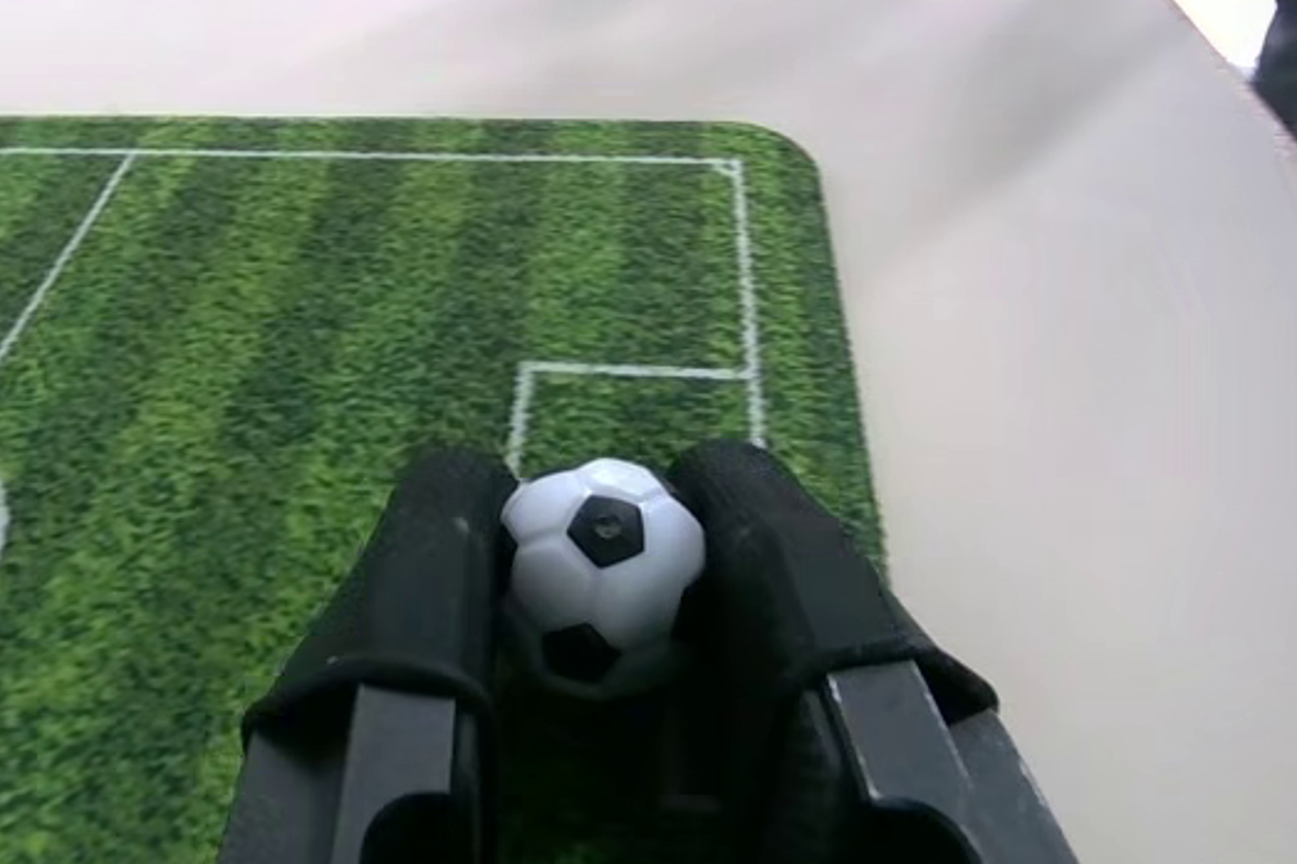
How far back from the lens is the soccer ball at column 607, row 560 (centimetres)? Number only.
8
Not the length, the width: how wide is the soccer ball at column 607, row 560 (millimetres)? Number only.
15
